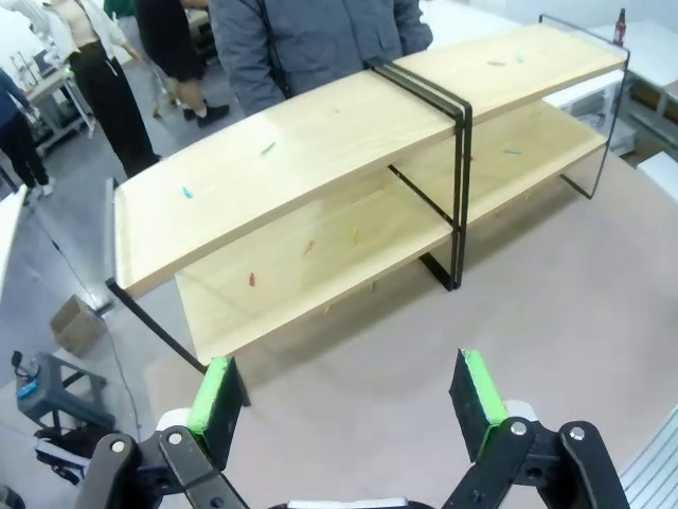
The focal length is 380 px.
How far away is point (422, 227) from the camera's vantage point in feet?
1.82

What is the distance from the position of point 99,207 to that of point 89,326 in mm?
1131

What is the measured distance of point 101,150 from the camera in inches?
116.60

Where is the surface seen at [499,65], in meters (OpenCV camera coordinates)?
(0.231, -0.280, 0.472)

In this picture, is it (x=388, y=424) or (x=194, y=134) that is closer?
(x=388, y=424)

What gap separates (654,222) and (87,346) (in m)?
2.33

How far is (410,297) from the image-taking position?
2.181ft

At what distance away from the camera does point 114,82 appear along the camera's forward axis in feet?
7.03

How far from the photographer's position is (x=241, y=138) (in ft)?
1.51

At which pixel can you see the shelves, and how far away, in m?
(350, 127), 0.428 m

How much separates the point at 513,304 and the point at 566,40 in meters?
0.48

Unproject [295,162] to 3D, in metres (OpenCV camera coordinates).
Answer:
(-0.047, -0.105, 0.405)

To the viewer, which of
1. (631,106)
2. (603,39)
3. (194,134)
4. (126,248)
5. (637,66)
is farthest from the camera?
(194,134)

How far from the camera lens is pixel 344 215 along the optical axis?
1.960 ft

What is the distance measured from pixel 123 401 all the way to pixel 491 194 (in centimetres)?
168.5

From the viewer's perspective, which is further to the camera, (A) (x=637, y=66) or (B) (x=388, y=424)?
(A) (x=637, y=66)

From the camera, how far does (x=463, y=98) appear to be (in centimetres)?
42.7

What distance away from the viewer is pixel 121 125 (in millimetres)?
2348
